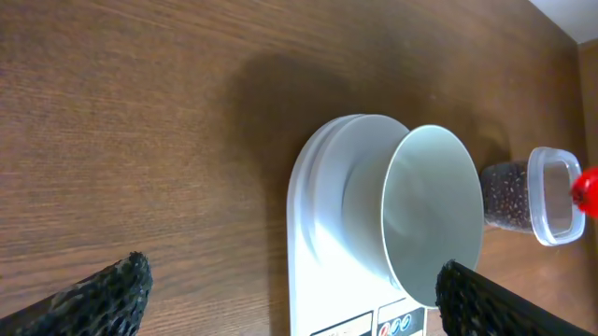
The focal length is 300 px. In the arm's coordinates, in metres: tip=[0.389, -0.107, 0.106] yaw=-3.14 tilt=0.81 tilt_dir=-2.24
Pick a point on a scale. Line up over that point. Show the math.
Scale: at (348, 302)
Where the gripper would land: (196, 242)
Error right in the picture ≈ 0.112 m
Error up in the picture ≈ -0.048 m
Picture right, in the arm's axes = (cos(yaw), sin(yaw)) = (cos(-3.14), sin(-3.14)) = (-1.000, -0.002)
Picture up, in the arm's axes = (-sin(yaw), cos(yaw)) = (0.002, -1.000)
Move = error right · picture right + error up · picture up = 0.112 · (-1.000, -0.002) + (-0.048) · (0.002, -1.000) = (-0.112, 0.048) m
New position = tip + move = (0.389, -0.107) + (-0.112, 0.048) = (0.277, -0.059) m
Length of the move = √((-0.112)² + 0.048²) = 0.122 m
Lined up before moving (within 0.02 m)? 0.122 ≥ 0.02, so no
